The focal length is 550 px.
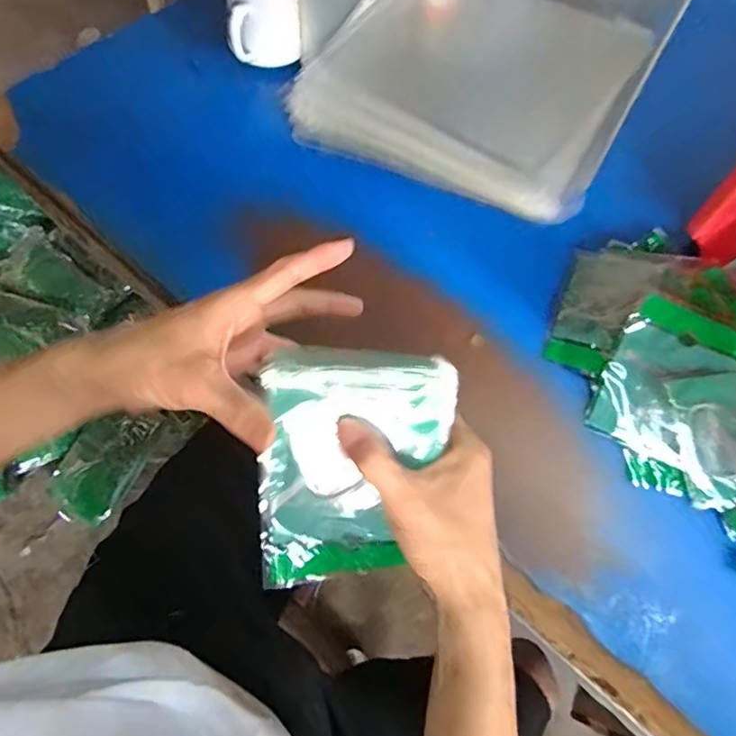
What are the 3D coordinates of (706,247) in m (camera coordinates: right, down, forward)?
(0.339, -0.121, 0.546)

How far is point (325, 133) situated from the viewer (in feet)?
2.014

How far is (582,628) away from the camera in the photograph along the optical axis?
1.334 feet

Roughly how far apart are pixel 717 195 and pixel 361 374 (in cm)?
39.3

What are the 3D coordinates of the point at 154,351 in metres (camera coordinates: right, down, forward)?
(-0.122, -0.009, 0.312)

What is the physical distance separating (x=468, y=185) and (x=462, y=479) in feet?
1.239

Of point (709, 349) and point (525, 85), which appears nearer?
point (709, 349)

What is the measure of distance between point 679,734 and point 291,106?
2.228ft

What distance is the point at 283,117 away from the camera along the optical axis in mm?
625

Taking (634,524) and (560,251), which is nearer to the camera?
(634,524)

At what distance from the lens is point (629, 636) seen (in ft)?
1.328

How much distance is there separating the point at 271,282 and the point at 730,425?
397 millimetres

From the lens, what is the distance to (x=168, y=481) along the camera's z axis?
0.662m

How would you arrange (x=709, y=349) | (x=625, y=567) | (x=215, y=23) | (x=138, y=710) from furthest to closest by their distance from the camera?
1. (x=215, y=23)
2. (x=709, y=349)
3. (x=625, y=567)
4. (x=138, y=710)

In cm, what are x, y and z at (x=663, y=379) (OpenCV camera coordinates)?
(25.9, 1.0, 47.8)

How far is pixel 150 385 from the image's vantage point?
1.012 feet

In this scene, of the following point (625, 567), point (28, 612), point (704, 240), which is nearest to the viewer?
point (625, 567)

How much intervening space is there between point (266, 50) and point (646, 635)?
692mm

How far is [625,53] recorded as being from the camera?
66.7 centimetres

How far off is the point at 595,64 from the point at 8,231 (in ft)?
4.379

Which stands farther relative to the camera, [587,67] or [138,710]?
[587,67]

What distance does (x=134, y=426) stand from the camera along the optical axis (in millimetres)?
1154

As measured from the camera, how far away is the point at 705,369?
0.474m
